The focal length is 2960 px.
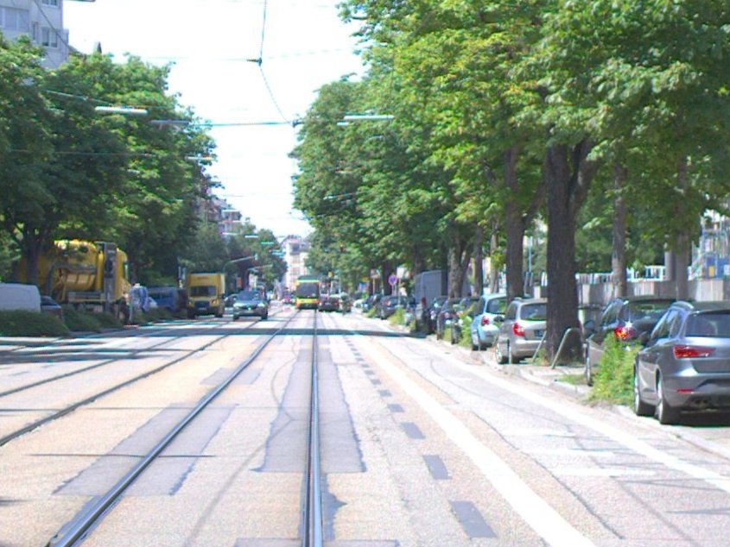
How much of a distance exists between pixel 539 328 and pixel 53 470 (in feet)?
135

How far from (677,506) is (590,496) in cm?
101

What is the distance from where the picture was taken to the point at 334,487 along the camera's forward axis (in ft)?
73.5

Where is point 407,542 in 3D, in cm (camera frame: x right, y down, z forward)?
(25, 157, 1741)

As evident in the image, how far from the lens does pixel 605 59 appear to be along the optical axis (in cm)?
4033

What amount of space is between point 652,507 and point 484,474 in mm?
3203

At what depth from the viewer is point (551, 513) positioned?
1966 centimetres

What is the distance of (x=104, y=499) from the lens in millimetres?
20406

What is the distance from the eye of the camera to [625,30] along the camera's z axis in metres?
40.0

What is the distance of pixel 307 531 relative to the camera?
1797 centimetres

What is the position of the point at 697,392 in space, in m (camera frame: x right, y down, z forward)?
(3.79, 1.35, 33.76)

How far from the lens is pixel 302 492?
21169mm

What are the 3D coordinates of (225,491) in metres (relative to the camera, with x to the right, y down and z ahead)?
(-1.01, 1.56, 21.33)

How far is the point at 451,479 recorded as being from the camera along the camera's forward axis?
22907 mm

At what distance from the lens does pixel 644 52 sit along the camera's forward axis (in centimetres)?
3986
